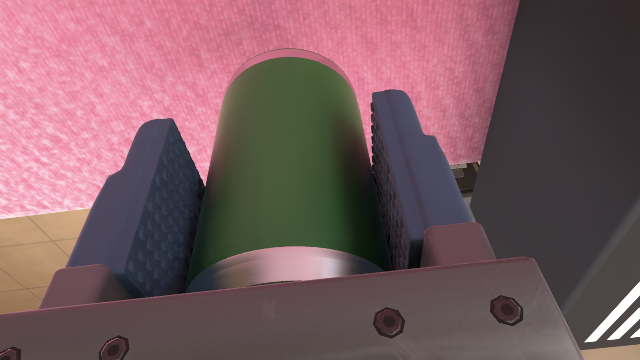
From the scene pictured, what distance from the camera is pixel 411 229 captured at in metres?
0.081

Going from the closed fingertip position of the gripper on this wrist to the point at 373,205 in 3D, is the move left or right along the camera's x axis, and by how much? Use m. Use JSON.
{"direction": "right", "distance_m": 0.028}

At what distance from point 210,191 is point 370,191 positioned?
0.047 m

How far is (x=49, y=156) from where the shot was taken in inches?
10.36

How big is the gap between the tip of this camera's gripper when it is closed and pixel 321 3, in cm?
10.8

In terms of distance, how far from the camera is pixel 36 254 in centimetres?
156.4

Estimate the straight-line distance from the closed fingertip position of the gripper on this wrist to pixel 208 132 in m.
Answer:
0.141

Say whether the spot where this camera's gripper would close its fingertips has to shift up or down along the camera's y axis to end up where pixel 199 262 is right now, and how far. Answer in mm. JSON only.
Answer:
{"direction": "down", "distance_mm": 30}

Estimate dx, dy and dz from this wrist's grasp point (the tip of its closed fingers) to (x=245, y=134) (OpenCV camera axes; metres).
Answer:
(-0.011, -0.005, -0.008)

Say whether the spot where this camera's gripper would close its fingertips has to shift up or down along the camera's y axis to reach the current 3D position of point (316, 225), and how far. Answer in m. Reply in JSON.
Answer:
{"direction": "down", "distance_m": 0.020}

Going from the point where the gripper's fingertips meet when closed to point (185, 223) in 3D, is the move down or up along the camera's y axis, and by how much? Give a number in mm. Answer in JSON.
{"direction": "down", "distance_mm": 22}

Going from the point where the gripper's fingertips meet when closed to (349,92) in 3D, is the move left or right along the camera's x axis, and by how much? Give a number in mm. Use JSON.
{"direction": "right", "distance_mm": 23}

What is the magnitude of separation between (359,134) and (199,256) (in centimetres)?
6.7

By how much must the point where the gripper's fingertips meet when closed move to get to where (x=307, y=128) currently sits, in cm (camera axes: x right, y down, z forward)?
(0.8, -0.6, -0.9)

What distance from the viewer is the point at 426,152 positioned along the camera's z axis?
0.095 m

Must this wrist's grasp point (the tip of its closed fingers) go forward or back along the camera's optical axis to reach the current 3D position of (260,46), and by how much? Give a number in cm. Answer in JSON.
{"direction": "forward", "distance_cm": 8.6}

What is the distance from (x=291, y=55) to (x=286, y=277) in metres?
0.093

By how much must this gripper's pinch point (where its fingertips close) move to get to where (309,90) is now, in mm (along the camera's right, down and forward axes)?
(9, -21, 6)

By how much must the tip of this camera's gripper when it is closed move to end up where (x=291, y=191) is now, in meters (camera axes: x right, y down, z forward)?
(0.005, 0.012, -0.028)

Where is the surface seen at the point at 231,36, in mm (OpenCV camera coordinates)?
(-47, -76, 212)
